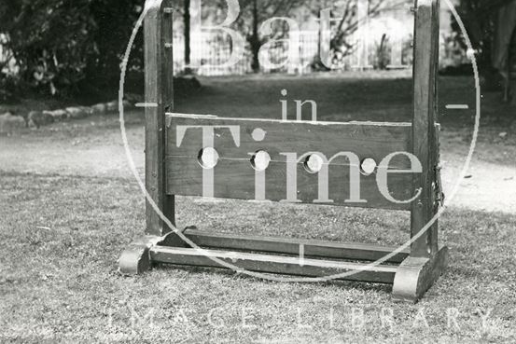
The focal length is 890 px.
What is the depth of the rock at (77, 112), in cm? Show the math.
Endpoints: (68, 114), (86, 112)
Actual size ≈ 26.3 cm
Apparent size = √((86 - 68)² + (114 - 112)²) = 18 px
Distance = focal length × actual size / apparent size = 890 × 26.3 / 18 = 1300.4 cm
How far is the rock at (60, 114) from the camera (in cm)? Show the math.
Endpoints: (50, 115), (67, 112)
Actual size ≈ 24.8 cm
Apparent size = √((67 - 50)² + (115 - 112)²) = 17 px
Distance = focal length × actual size / apparent size = 890 × 24.8 / 17 = 1298.4 cm
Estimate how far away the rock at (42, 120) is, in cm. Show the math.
Endpoints: (27, 120), (54, 119)
Actual size ≈ 37.0 cm
Apparent size = √((54 - 27)² + (120 - 119)²) = 27 px
Distance = focal length × actual size / apparent size = 890 × 37.0 / 27 = 1219.6 cm
